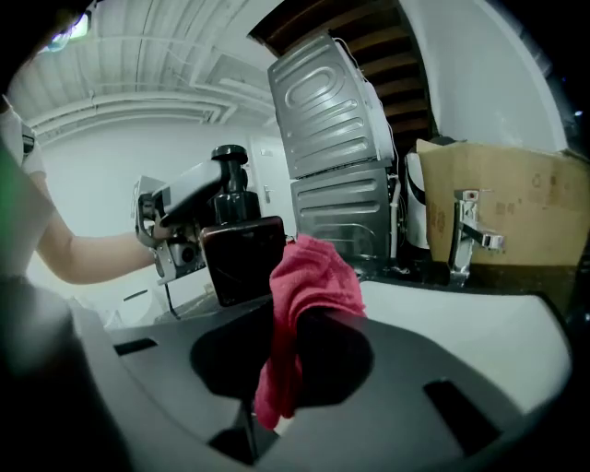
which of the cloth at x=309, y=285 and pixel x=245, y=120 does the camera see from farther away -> pixel x=245, y=120
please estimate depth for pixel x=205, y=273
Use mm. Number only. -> 1631
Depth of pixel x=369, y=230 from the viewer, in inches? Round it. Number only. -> 23
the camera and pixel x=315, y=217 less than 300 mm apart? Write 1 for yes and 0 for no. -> 0
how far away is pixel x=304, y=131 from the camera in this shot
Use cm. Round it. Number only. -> 61
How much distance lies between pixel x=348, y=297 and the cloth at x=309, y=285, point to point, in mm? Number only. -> 29
